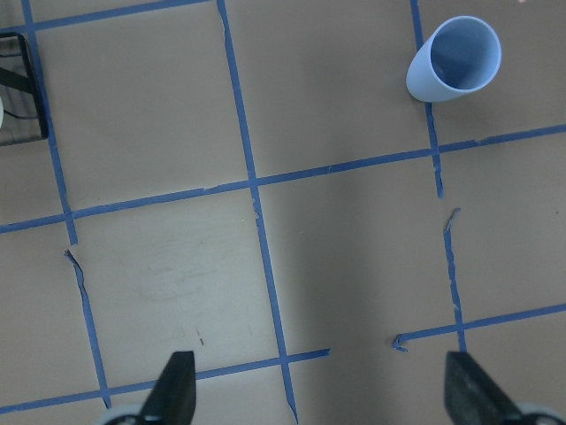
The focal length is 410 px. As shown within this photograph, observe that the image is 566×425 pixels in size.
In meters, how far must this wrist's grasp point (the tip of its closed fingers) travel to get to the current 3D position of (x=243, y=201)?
0.380

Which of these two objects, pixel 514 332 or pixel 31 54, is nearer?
pixel 31 54

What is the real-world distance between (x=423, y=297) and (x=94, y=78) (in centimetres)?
50.6

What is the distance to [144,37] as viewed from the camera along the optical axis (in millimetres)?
510

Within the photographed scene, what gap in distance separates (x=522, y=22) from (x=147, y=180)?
0.520 metres

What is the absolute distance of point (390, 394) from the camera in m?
0.550

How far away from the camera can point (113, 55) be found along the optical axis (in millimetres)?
510

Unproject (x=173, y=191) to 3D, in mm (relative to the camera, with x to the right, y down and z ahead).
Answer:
(-142, -29, 524)

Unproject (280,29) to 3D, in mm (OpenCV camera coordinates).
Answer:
(-6, -231, 514)

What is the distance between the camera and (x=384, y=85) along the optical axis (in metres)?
0.523

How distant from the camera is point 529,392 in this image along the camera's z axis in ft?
1.823

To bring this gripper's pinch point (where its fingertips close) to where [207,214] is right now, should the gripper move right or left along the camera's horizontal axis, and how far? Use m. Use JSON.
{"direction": "left", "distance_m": 0.113}

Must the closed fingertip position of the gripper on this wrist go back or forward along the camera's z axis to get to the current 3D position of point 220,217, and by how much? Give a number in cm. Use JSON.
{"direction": "forward", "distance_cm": 36.8}

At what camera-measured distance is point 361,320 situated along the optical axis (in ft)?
1.779

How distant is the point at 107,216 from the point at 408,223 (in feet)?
1.271

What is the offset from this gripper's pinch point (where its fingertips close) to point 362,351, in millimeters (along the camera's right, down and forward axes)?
(90, 126, 385)

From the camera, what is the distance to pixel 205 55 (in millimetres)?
514

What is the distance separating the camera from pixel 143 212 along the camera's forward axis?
1.721 ft

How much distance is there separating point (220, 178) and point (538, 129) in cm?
41.6

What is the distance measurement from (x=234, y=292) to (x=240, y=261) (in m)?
0.041

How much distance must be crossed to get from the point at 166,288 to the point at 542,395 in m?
0.527

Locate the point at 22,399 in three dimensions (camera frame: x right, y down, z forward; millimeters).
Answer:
(-345, 244, 536)

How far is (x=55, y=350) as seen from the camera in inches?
20.97
